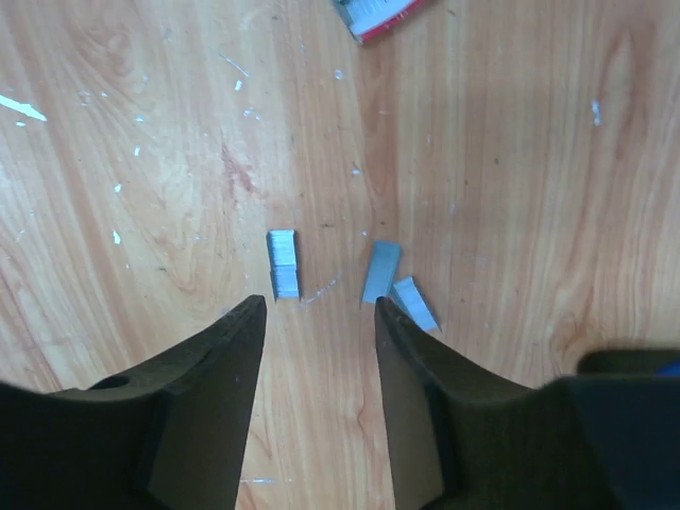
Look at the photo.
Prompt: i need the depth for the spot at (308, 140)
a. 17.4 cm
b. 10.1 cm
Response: a

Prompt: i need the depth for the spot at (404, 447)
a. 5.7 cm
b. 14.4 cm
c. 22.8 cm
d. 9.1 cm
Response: d

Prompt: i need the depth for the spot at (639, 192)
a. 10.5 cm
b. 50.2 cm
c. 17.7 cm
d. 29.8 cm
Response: c

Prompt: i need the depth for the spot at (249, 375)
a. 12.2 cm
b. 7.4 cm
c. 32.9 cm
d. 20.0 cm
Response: a

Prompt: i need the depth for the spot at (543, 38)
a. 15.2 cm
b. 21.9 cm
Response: a

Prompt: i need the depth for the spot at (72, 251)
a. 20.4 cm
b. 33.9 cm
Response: a

